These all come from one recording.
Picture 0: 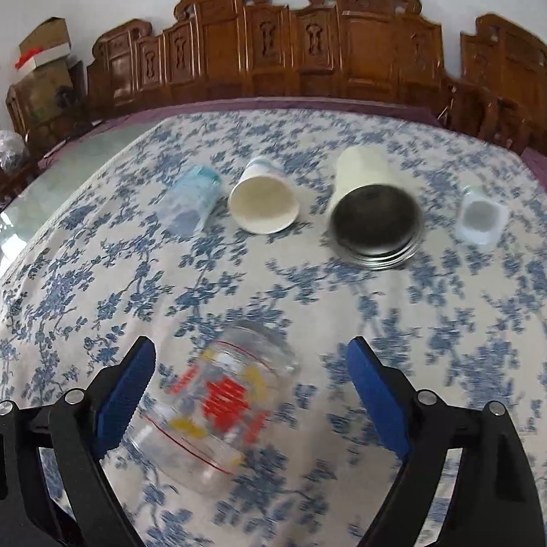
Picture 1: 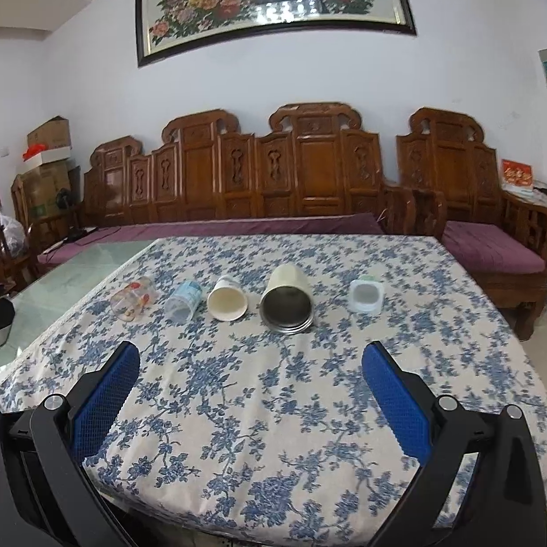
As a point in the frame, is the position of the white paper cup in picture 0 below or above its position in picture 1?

above

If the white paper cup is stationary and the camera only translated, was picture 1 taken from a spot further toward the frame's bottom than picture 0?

no

